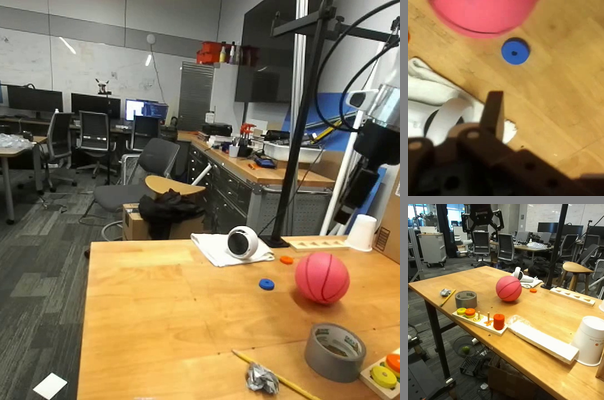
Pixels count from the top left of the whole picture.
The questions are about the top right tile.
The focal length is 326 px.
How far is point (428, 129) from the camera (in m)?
0.431
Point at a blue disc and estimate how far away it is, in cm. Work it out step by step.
Position in the image: (515, 50)
Edge pixels: (502, 44), (528, 57)
Size in the image = √((528 - 502)² + (57 - 44)²) = 29 px
Real size ≈ 3.8 cm
Distance from the camera = focal length × real size / size in the image = 326 × 3.8 / 29 = 42.7 cm
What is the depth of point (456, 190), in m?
0.114
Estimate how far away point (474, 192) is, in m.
0.114
